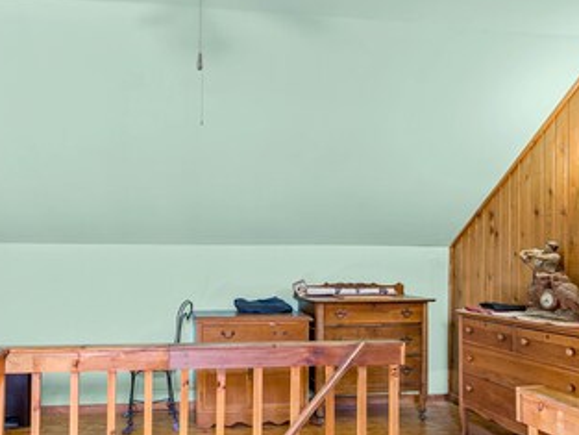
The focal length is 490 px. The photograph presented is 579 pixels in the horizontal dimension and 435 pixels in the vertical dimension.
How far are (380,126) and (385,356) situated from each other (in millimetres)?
1653

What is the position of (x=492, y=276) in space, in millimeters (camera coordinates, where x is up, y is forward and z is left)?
(-463, 3961, -1472)

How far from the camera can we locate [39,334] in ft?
11.4

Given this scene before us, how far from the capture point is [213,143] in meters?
3.14

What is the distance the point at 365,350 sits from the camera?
7.01 feet

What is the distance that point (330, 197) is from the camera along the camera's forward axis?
3.68 meters

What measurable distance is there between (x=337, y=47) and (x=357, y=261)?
1922 mm

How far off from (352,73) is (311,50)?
0.99 ft

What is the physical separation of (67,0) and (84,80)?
43 centimetres

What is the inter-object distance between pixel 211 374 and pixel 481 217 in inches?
95.5

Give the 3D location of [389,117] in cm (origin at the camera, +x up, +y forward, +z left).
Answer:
(61, 329, -59)

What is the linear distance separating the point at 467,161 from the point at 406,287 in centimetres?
120

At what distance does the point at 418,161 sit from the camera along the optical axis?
361 cm

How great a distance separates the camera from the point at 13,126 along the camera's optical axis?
2.72 m

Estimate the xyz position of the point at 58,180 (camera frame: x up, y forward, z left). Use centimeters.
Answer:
(24, 307, 153)

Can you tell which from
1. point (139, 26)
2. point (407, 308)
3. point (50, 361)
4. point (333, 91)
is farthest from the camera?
point (407, 308)

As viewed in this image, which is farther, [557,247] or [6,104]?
[557,247]

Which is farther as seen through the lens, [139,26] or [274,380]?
[274,380]

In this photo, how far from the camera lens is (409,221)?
13.3ft

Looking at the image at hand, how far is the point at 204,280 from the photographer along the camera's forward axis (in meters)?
3.88

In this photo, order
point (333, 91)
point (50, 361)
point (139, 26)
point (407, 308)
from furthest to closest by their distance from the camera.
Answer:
1. point (407, 308)
2. point (333, 91)
3. point (139, 26)
4. point (50, 361)

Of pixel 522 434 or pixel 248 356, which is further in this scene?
pixel 522 434

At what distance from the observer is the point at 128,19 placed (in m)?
2.46
